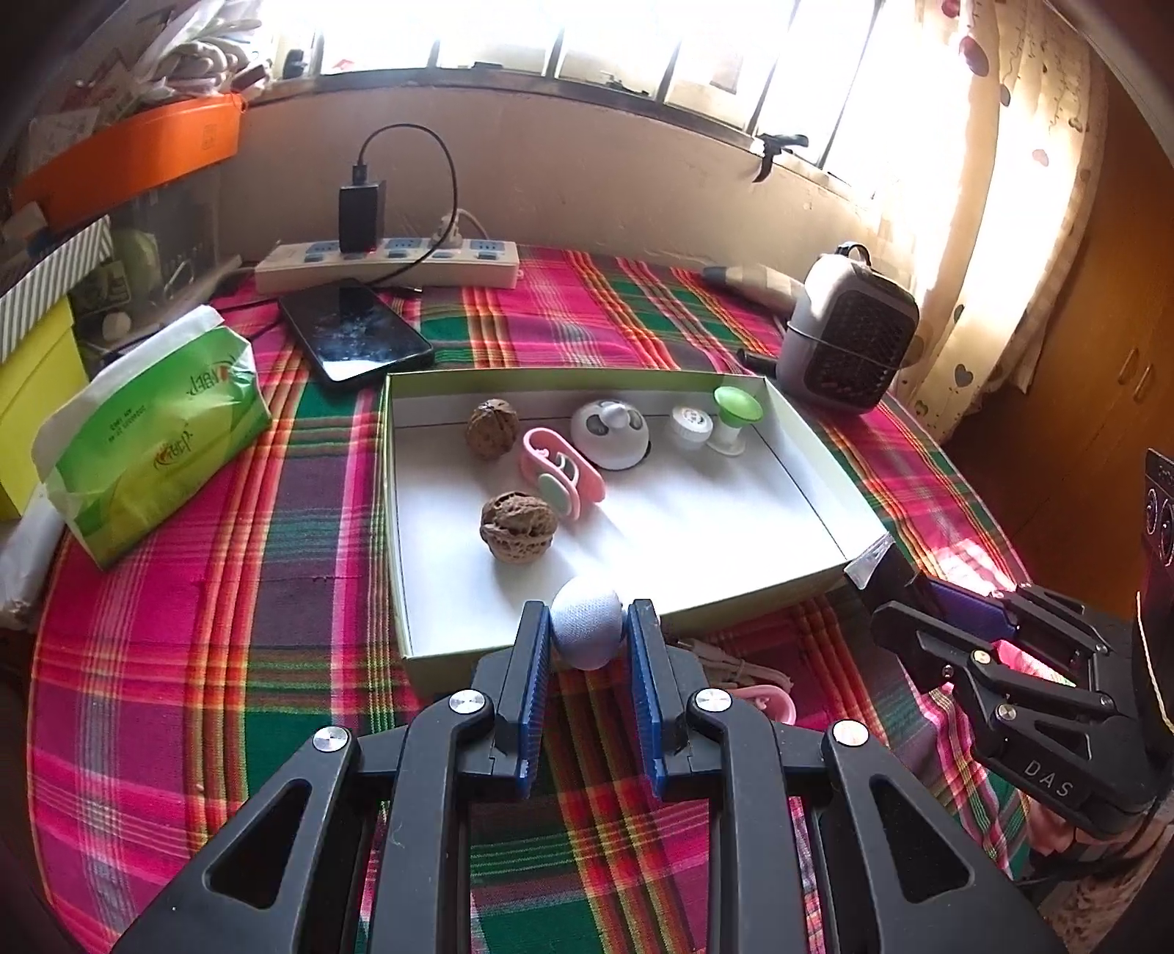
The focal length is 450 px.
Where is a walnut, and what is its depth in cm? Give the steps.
Position in the image: (519, 525)
Edge pixels: (481, 516), (551, 540)
Size in pixels = √((551 - 481)² + (540 - 516)²) = 74 px
True size ≈ 3.0 cm
Distance = focal length × true size / size in pixels = 450 × 3.0 / 74 = 18.2 cm
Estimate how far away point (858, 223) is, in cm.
54.0
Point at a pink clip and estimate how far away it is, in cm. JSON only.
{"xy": [548, 455], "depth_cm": 22.1}
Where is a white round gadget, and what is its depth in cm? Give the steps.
Position in the image: (585, 610)
Edge pixels: (586, 576), (586, 669)
Size in pixels = 669 - 576 = 93 px
True size ≈ 2.5 cm
Distance = focal length × true size / size in pixels = 450 × 2.5 / 93 = 12.1 cm
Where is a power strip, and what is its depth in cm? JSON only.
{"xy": [486, 263], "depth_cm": 35.1}
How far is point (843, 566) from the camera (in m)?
0.185
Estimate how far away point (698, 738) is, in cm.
7.1
